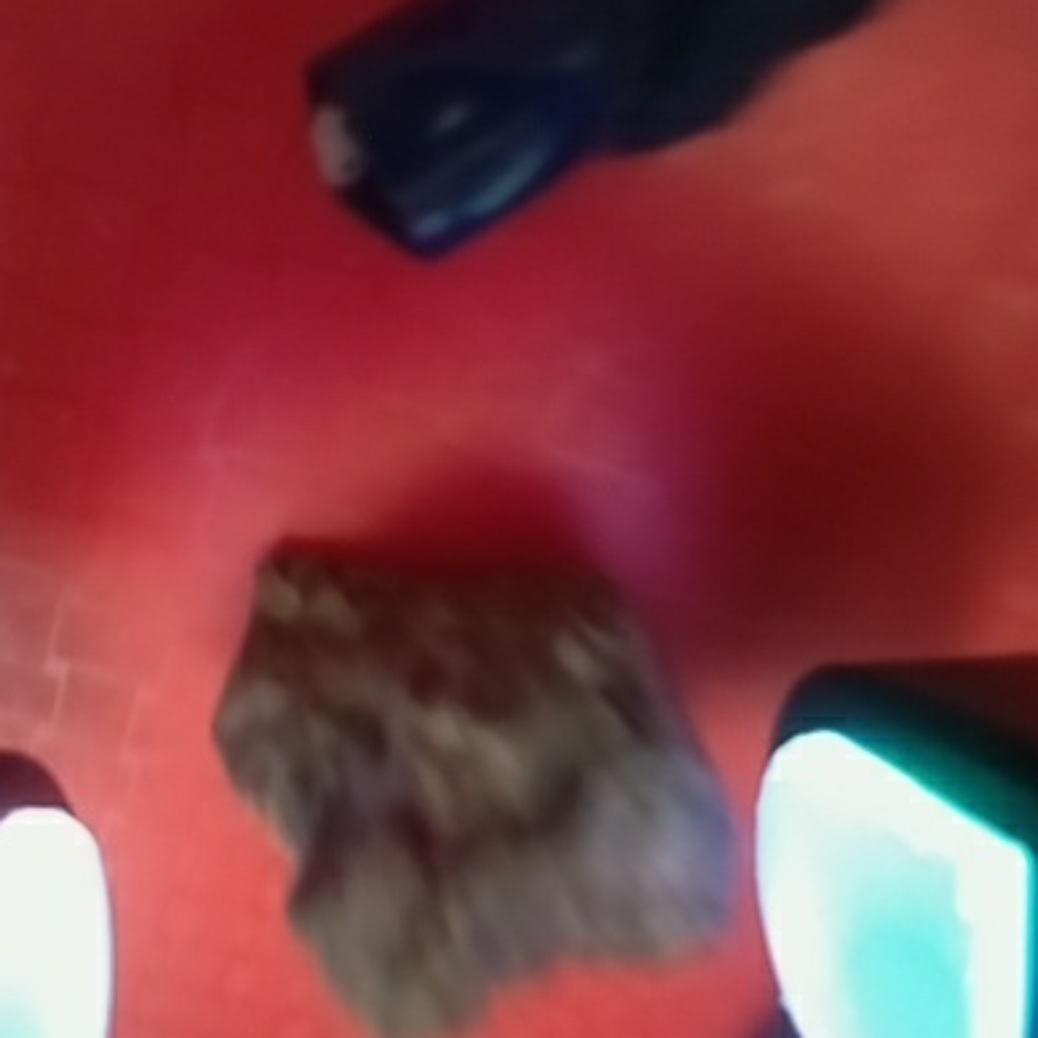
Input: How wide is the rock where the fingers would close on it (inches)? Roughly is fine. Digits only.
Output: 1
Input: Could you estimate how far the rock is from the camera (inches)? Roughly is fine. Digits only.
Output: 2
